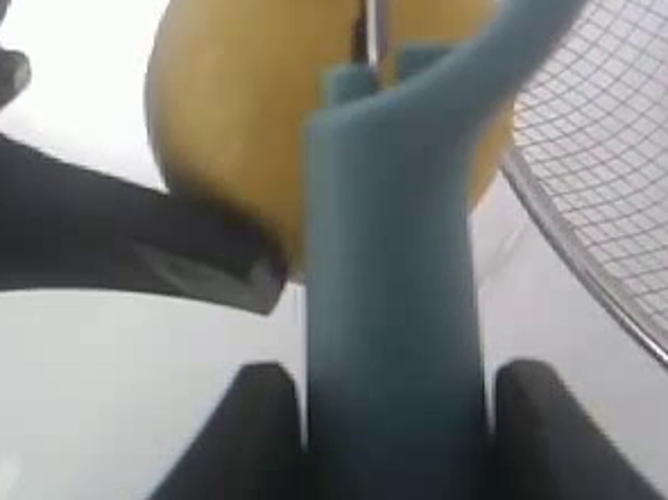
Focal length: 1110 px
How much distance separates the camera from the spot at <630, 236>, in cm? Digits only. 33.3
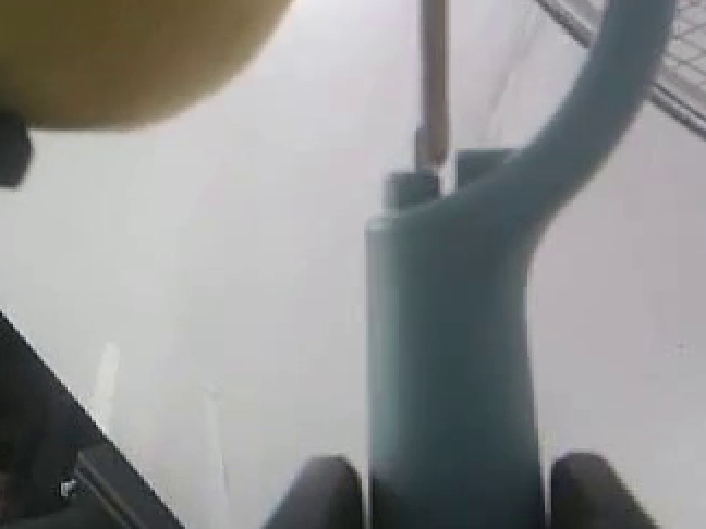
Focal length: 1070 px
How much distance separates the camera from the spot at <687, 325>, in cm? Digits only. 25.9
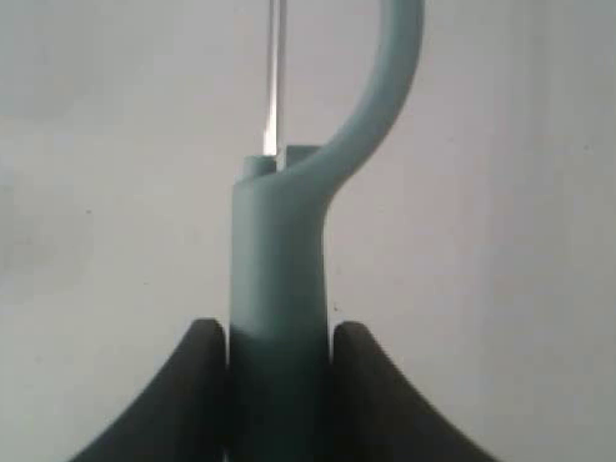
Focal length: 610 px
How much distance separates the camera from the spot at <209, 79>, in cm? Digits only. 22.9
